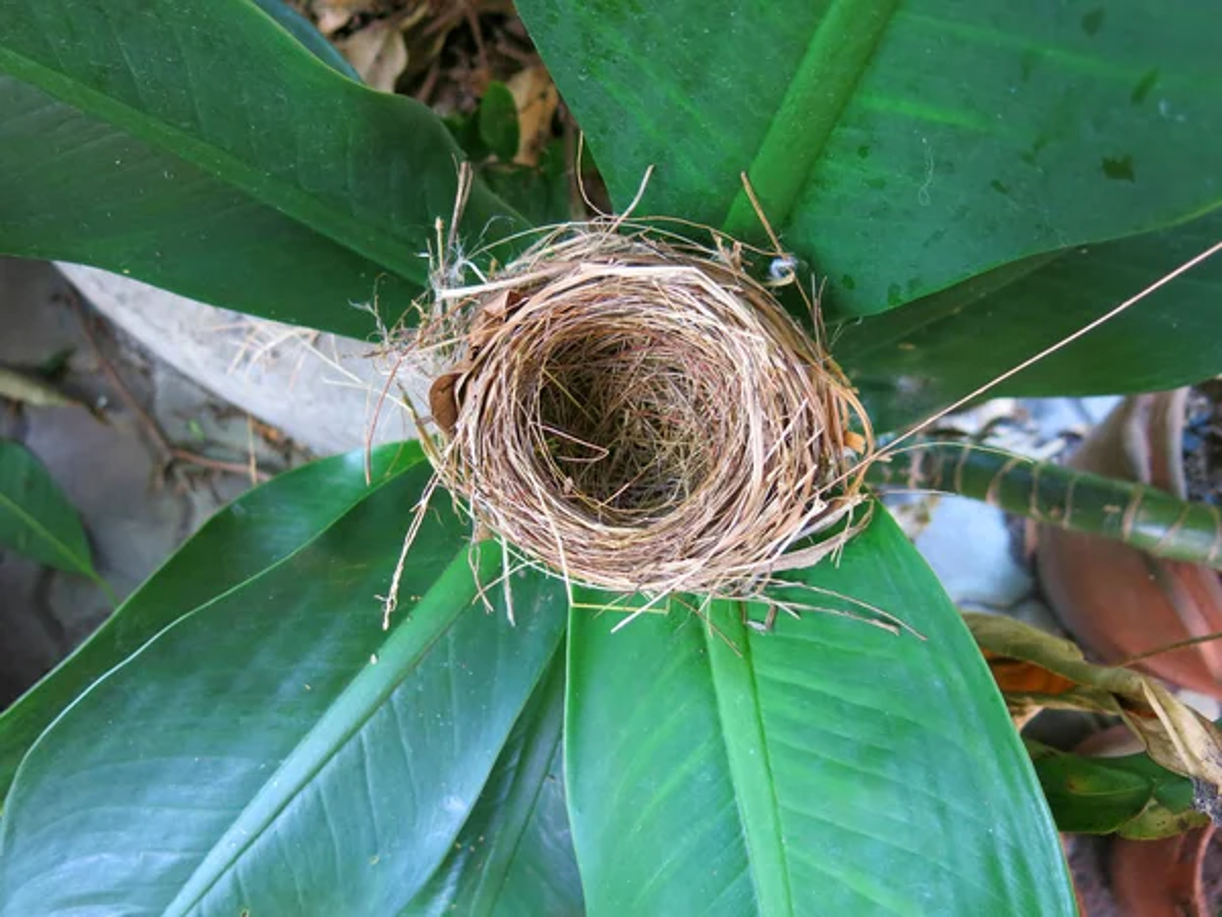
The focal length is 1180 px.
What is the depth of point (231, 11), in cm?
29.8
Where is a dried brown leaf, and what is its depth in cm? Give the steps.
Position in the image: (534, 113)
Edges: (532, 164), (536, 66)
Size in pixels = √((536 - 532)² + (164 - 66)²) = 98 px
Physical size ≈ 4.6 cm
Distance = focal length × physical size / size in pixels = 1180 × 4.6 / 98 = 55.4 cm
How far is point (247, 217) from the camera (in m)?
0.35
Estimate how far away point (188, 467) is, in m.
0.67
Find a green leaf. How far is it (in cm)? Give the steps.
Position in the image: (1115, 795)
Edges: (1035, 771), (1208, 818)
Size in pixels = √((1208 - 1035)² + (818 - 771)²) = 179 px
Physical size ≈ 5.9 cm
Distance = focal length × physical size / size in pixels = 1180 × 5.9 / 179 = 38.9 cm
